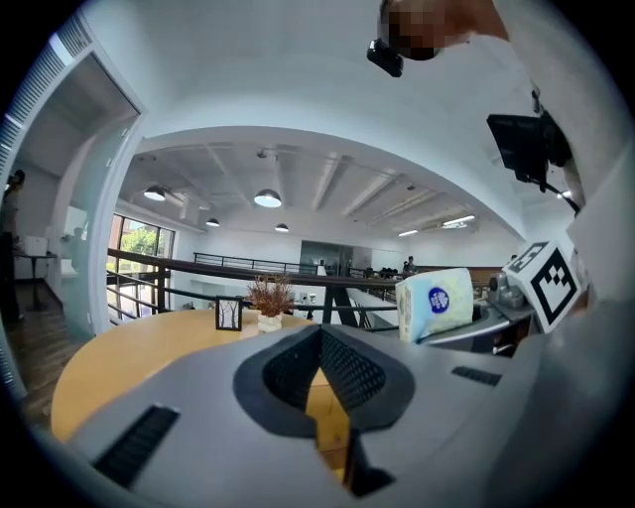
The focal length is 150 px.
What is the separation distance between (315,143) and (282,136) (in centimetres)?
24.8

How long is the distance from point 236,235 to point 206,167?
2.709 metres

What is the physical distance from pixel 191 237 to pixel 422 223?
8477mm

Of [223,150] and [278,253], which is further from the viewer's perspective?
[278,253]

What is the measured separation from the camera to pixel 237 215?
5081 millimetres

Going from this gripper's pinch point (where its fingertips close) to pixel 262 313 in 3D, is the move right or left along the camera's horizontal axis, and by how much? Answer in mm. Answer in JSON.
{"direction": "left", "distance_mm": 223}

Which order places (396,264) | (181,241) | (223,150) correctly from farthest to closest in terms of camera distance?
(396,264), (181,241), (223,150)

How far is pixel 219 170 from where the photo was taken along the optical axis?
3.067 m

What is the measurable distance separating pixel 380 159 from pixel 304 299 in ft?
18.003

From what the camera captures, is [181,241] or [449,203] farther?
[181,241]

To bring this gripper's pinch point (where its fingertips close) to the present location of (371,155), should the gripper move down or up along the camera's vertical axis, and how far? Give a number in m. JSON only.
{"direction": "up", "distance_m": 0.821}

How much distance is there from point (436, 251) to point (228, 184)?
23.172ft

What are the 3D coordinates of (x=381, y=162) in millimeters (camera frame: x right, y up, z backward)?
(546, 751, -1085)

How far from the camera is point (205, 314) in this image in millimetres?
608

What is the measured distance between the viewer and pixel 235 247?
16.862ft

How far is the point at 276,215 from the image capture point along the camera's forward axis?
17.437 ft

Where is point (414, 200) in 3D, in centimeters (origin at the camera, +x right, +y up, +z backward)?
(272.7, 142.5, -362.0)

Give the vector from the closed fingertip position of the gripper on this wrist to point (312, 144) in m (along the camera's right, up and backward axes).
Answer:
(-0.038, 0.870, -0.883)

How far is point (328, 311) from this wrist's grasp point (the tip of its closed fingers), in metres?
0.916

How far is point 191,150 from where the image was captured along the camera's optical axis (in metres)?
2.233

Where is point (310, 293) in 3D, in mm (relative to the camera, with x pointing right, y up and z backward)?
(-231, -1607, -5730)

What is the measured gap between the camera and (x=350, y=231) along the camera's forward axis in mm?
5598

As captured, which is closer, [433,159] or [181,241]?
[433,159]

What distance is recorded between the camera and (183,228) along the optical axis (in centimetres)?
440.1

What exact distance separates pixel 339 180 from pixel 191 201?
384.8cm

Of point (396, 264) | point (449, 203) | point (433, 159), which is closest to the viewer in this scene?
point (433, 159)

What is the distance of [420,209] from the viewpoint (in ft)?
13.268
